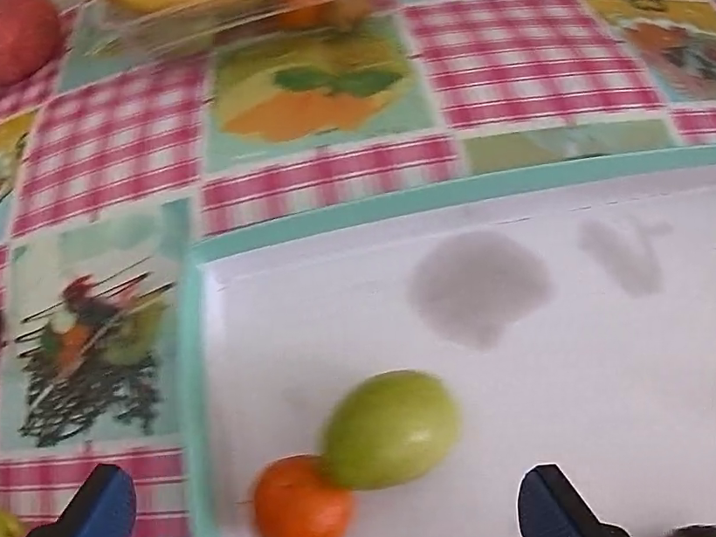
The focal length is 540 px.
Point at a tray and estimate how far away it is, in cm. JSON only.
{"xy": [697, 271], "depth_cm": 19.7}
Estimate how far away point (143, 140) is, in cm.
27.8
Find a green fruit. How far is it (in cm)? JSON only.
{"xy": [401, 421], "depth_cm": 16.5}
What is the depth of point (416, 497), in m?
0.189
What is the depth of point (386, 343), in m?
0.213
